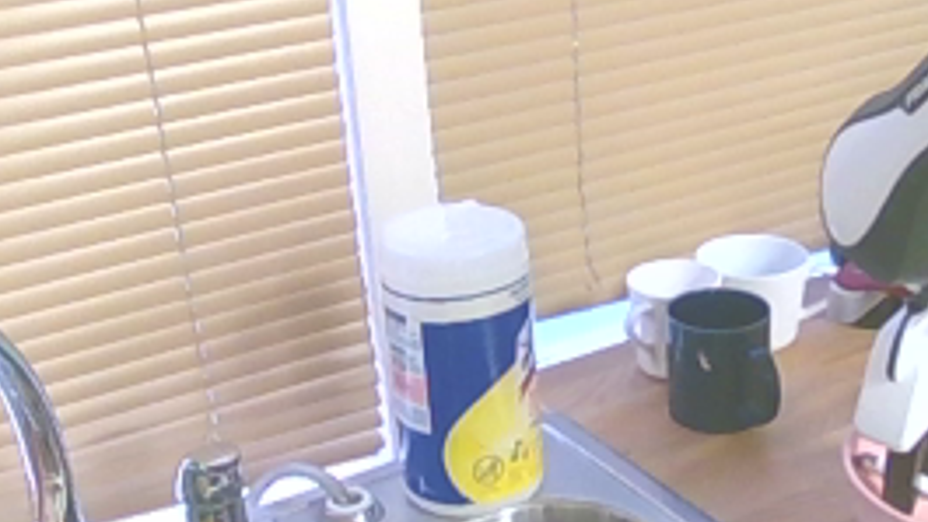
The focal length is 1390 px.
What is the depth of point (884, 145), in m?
0.693
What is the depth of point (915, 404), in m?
0.813
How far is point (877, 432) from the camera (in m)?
0.829
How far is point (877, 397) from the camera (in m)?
0.822
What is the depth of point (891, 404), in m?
0.818
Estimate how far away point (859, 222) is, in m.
0.711
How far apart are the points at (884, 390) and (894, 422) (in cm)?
2.0
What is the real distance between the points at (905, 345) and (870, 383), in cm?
3.3
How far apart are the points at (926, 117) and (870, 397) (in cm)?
21.9
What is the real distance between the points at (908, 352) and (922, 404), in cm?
3.9
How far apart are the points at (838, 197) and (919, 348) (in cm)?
13.3
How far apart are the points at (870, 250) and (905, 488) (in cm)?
25.3
